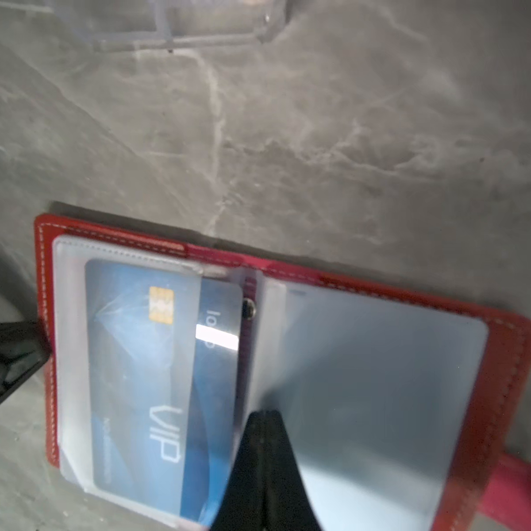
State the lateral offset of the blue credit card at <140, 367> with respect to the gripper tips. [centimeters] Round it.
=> left 4 centimeters
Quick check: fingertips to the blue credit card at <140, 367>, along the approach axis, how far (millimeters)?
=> 13 millimeters
